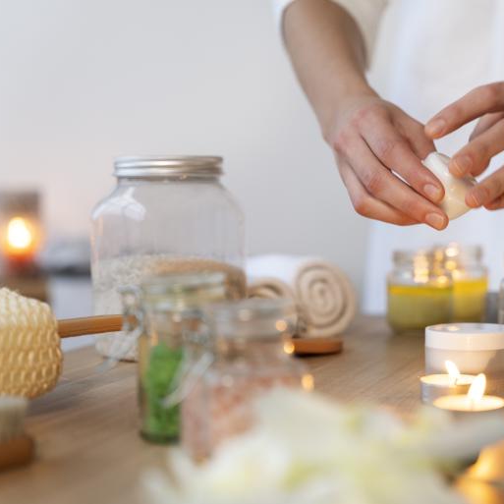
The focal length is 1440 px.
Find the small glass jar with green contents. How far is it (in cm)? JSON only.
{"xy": [166, 341], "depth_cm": 85.8}
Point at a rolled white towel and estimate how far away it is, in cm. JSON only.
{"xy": [308, 291], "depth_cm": 124.7}
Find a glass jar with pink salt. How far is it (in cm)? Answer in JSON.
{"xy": [238, 369], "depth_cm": 79.5}
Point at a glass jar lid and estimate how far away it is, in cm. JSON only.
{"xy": [167, 166], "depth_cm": 108.9}
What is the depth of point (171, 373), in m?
0.855
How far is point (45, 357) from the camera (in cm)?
95.3
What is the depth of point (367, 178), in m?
1.108
